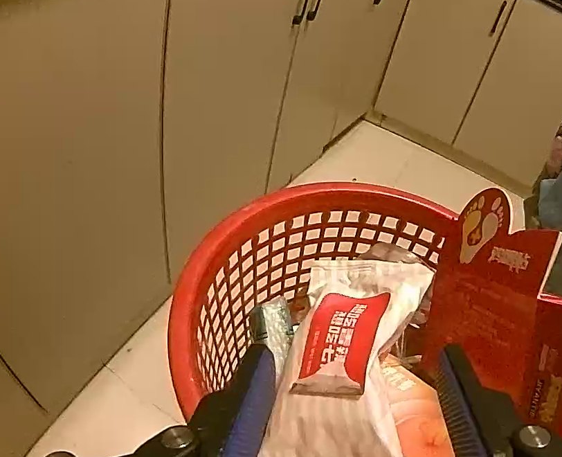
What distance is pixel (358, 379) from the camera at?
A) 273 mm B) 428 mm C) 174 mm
C) 174 mm
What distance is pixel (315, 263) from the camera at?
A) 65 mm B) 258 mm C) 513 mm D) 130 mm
B) 258 mm
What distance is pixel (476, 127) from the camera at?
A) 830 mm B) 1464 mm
B) 1464 mm
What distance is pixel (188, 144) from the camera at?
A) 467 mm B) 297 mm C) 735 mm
C) 735 mm
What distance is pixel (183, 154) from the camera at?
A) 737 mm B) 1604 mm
A) 737 mm
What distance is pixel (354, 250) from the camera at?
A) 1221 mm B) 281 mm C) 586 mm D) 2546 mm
B) 281 mm
